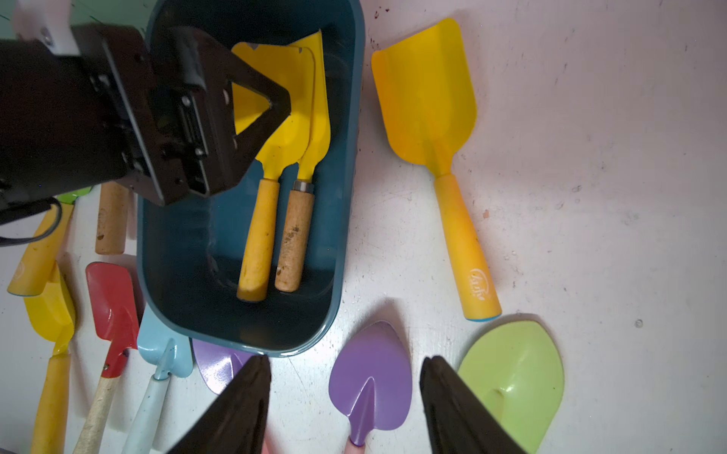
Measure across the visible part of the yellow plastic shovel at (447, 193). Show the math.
Actual size ≈ 20.5 cm
Edge pixels: (413, 36), (475, 320)
Size in pixels = √((475 − 413)² + (320 − 36)²) = 291 px
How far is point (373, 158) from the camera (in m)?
0.221
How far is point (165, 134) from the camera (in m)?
0.127
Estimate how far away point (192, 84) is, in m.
0.129
